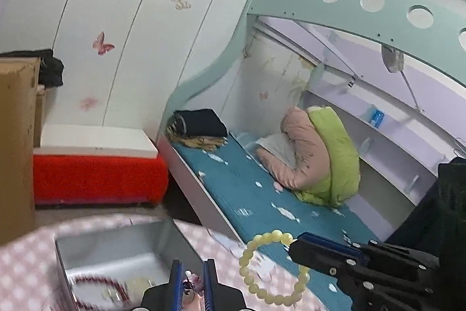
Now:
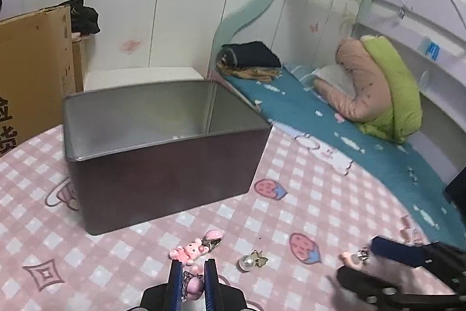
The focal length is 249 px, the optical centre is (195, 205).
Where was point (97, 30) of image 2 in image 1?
[60, 83]
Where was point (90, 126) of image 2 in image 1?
[72, 255]
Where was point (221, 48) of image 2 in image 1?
[173, 113]
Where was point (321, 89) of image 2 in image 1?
[263, 158]
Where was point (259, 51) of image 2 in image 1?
[208, 119]
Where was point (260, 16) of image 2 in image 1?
[214, 84]
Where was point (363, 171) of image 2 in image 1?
[285, 274]
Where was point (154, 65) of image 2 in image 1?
[107, 125]
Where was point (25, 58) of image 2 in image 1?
out of view
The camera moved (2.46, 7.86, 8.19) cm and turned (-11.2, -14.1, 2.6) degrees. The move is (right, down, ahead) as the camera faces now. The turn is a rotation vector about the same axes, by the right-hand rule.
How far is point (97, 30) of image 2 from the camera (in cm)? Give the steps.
Match in image 1: (60, 83)
Lens distortion: too large to triangulate
Estimated depth ≈ 93.7 cm
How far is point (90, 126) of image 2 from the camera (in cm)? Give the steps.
Match in image 1: (72, 255)
Lens distortion: too large to triangulate
Estimated depth ≈ 20.1 cm
